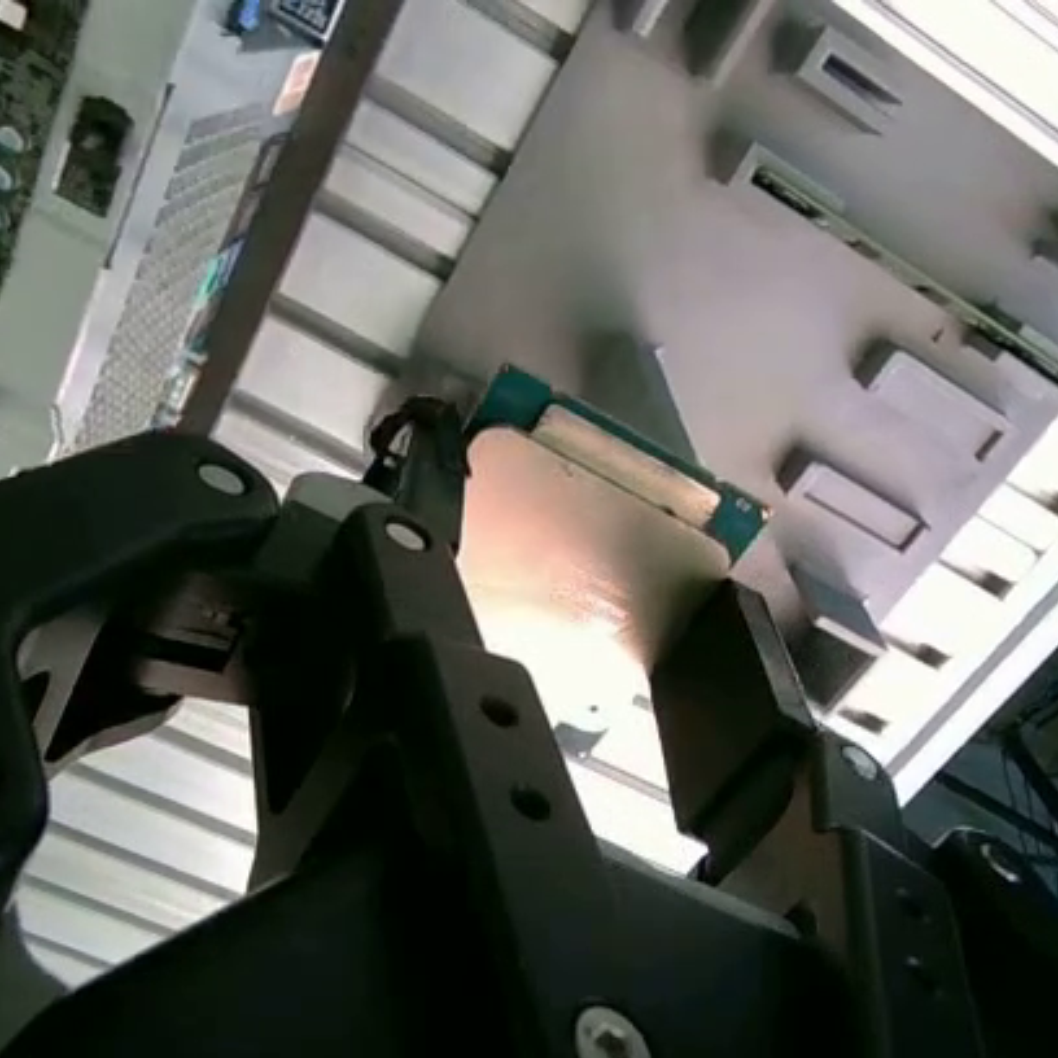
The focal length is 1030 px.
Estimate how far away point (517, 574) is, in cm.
15.4
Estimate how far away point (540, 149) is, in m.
0.333
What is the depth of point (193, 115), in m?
0.200
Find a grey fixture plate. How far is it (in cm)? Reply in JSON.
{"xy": [626, 232], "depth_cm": 34.5}
